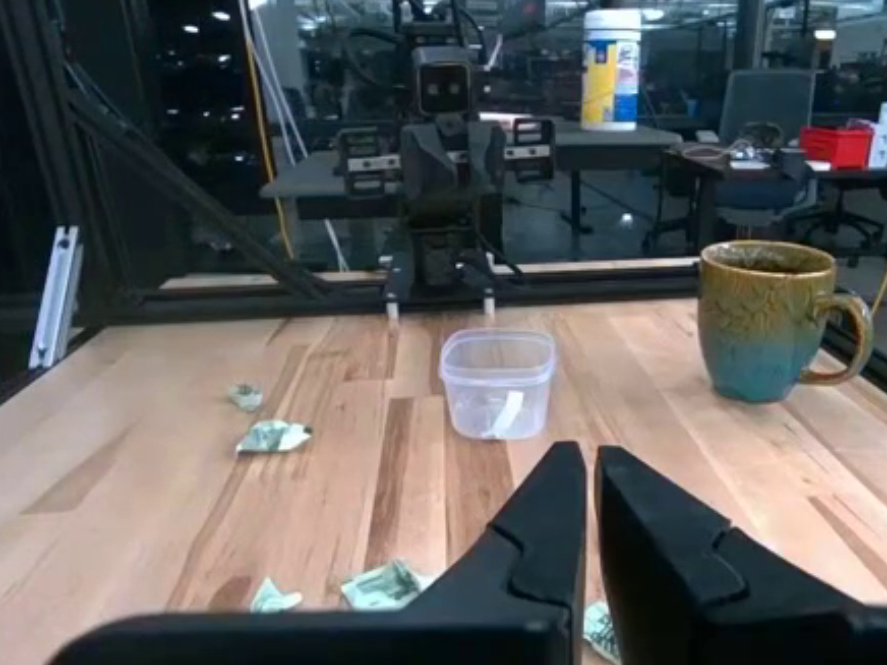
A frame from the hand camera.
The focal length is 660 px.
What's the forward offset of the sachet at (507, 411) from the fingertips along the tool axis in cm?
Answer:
32.3 centimeters
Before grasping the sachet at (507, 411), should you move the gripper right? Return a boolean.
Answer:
False
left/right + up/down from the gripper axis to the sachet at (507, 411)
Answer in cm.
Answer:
Left: 2.9 centimeters and down: 14.3 centimeters
